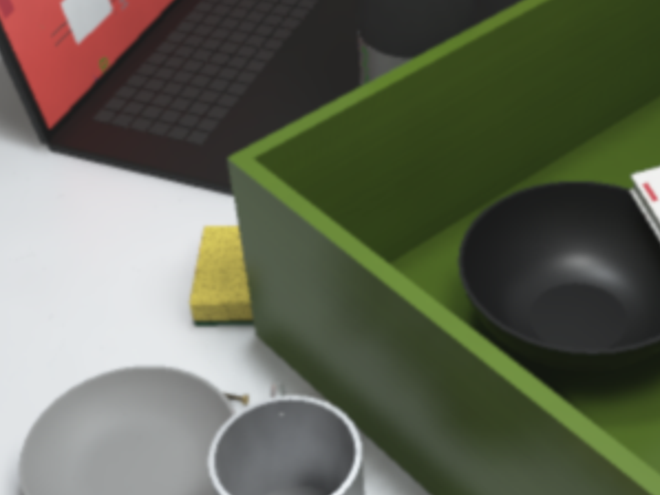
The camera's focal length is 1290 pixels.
### How far is the point at x=334, y=67 beyond the point at x=292, y=345 as seen from the camera?
27.7 cm.

### Which is farther from the spot the photo was taken from, the point at x=193, y=237 or the point at x=279, y=45?
The point at x=279, y=45.

### Distance of the point at x=188, y=47 from the lens?
123.7 cm.

### the point at x=98, y=381 vs the point at x=533, y=469, which is further away
The point at x=98, y=381.

### I need the actual distance from the point at x=98, y=381 to the point at x=334, y=67, not the on-screen one.
42.0 cm.

### how far is it the point at x=188, y=47 to the point at x=292, y=345
42.4 cm.

